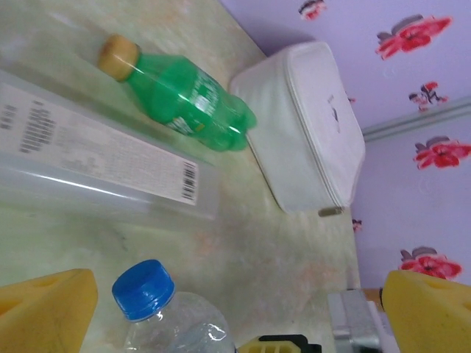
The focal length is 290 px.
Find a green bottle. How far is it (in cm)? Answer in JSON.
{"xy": [180, 97], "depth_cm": 22.8}
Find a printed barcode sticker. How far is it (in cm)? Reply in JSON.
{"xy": [41, 132], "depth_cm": 13.8}
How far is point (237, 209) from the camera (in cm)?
34.8
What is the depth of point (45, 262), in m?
0.18
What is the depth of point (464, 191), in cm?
64.8
